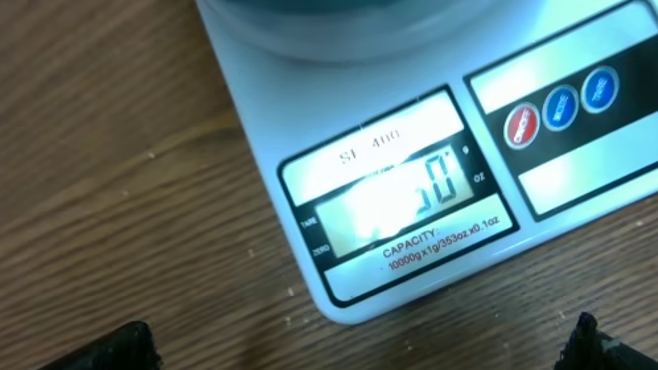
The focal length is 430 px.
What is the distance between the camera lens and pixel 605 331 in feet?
0.44

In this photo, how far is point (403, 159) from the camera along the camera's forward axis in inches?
5.78

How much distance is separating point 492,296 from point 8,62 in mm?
251

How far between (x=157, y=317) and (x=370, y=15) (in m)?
0.14

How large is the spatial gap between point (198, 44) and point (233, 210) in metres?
0.08

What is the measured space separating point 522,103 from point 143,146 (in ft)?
0.52

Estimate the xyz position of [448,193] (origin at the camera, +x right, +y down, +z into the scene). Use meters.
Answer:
(0.041, 0.003, 0.142)

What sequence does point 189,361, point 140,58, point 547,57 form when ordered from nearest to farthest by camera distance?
point 547,57, point 189,361, point 140,58

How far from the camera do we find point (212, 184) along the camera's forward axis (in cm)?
18.3

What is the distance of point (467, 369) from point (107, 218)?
0.16 meters

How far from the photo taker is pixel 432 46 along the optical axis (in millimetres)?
151

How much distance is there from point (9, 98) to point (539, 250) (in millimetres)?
249

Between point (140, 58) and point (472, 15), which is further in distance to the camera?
point (140, 58)

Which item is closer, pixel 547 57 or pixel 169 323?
pixel 547 57

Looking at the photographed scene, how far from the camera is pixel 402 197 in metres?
0.14

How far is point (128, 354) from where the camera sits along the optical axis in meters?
0.09

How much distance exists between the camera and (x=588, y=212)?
0.13m

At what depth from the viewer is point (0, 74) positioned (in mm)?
227

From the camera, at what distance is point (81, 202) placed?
0.20m

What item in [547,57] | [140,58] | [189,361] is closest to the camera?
[547,57]

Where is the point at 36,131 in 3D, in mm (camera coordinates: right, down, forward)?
(-136, -25, 213)

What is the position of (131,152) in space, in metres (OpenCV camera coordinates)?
(-0.086, -0.014, 0.197)

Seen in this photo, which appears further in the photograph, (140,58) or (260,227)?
(140,58)
